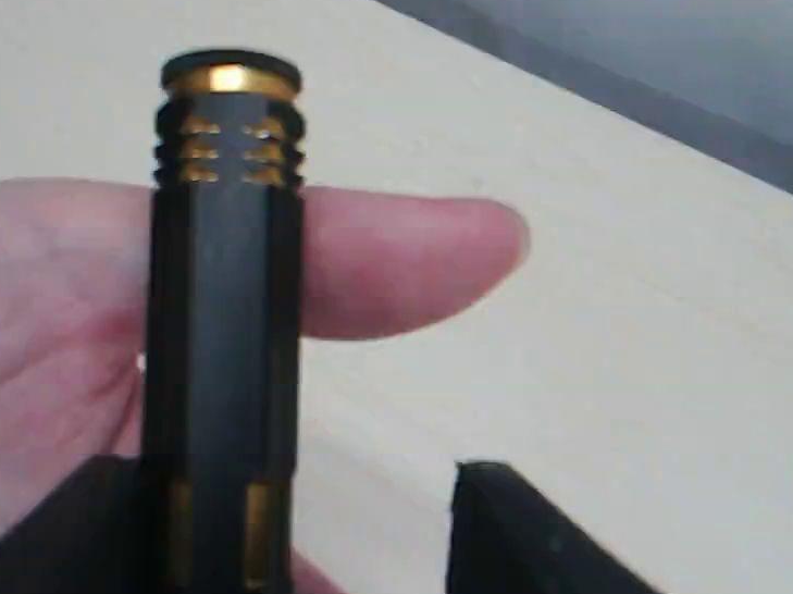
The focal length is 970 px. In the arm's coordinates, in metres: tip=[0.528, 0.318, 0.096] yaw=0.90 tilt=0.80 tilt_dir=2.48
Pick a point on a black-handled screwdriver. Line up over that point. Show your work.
Black-handled screwdriver: pixel (228, 202)
Going straight down, the gripper lands at: (298, 529)
Offset right in the picture ~ -0.008 m
Offset up in the picture ~ 0.028 m
Picture right, in the arm's axes = (cos(yaw), sin(yaw)) = (cos(0.90), sin(0.90)) = (0.622, 0.783)
Picture up, in the arm's axes = (-sin(yaw), cos(yaw)) = (-0.783, 0.622)
Move = offset right * picture right + offset up * picture up = -0.008 * (0.622, 0.783) + 0.028 * (-0.783, 0.622) = (-0.027, 0.011) m
New position = tip + move = (0.528, 0.318) + (-0.027, 0.011) = (0.501, 0.329) m
Length of the move = sqrt((-0.027)**2 + 0.011**2) = 0.029 m
Lined up already (within 0.02 m)? 0.029 >= 0.02, so no
